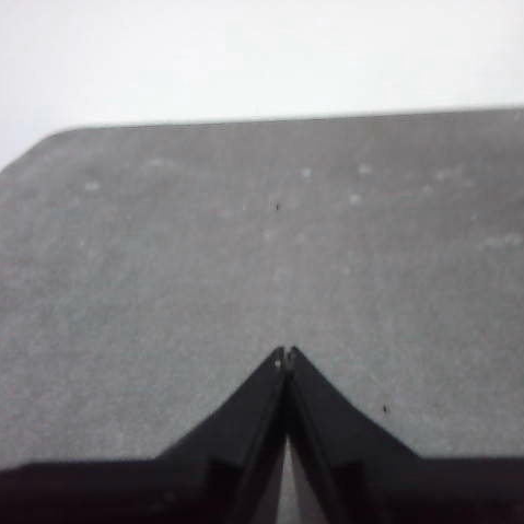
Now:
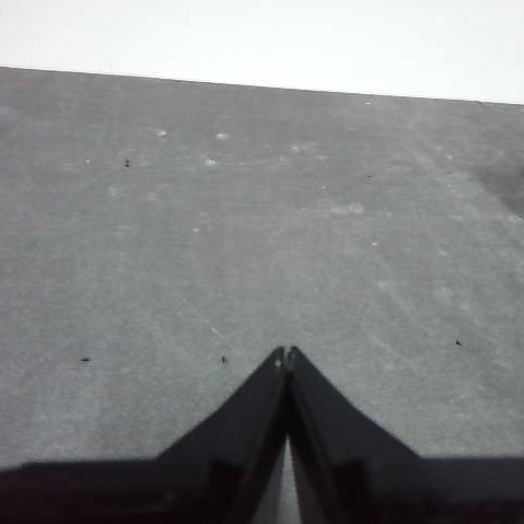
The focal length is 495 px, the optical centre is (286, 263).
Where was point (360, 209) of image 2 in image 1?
[518, 239]
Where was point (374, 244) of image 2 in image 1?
out of view
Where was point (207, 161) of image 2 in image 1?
[351, 197]
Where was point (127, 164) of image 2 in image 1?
[278, 207]
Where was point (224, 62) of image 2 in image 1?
[362, 95]
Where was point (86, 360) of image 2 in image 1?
hidden
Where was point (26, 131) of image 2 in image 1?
[191, 183]
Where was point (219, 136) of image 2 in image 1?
[361, 170]
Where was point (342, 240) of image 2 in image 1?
[501, 276]
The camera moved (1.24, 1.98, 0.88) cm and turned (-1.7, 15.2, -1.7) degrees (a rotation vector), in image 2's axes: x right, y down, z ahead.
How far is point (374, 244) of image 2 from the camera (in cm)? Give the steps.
In image 1: out of view, so can't triangulate
Estimated depth: about 39.4 cm
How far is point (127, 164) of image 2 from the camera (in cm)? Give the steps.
In image 1: (278, 207)
Lens distortion: small
With the camera's turn undone = (278, 207) rotated by (1.7, -15.2, 1.7) degrees = (145, 187)
Disparity in y = 187 - 164 = 23 px
Pixels from centre = 187 - 263 = -76 px
Depth = (focal length * move down - pixels from centre * move ahead) / disparity = (495 * 1.98 - (-76) * 0.88) / 23 = (980.1 - (-66.88)) / 23 = 1046.98 / 23 = 45.5 cm
